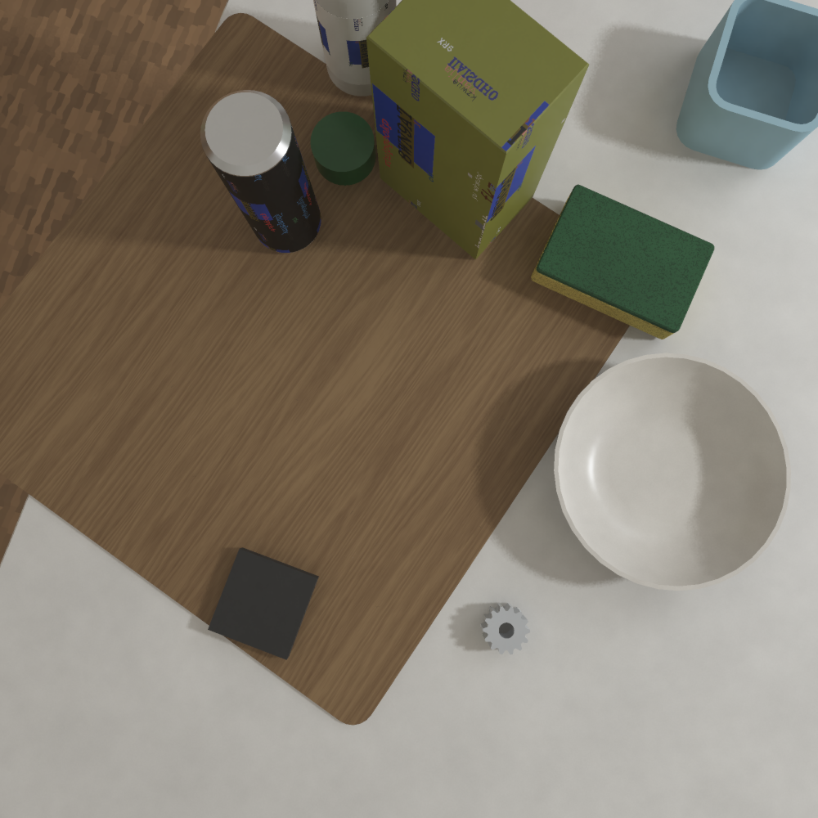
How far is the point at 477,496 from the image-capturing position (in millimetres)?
480

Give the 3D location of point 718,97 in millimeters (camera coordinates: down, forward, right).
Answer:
(-221, 459, 220)

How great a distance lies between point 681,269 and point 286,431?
0.314 metres

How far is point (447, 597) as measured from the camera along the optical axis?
472 millimetres

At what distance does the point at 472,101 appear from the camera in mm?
342

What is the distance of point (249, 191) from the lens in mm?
392

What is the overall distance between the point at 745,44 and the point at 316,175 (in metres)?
0.354

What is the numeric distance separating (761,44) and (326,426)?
1.480 feet

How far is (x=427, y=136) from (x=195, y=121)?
230mm

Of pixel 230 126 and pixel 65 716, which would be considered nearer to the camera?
pixel 230 126

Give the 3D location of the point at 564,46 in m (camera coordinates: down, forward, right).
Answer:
(-0.194, 0.345, 0.083)

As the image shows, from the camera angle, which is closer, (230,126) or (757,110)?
(230,126)

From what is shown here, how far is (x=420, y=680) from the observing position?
1.534 feet

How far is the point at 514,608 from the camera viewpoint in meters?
0.472

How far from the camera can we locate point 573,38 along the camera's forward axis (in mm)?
524

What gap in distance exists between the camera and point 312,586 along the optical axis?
0.464 metres

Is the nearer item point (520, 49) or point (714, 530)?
point (520, 49)

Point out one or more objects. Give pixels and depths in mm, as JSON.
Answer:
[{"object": "cylinder", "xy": [343, 148], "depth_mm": 488}, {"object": "sponge", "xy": [622, 262], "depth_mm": 471}]
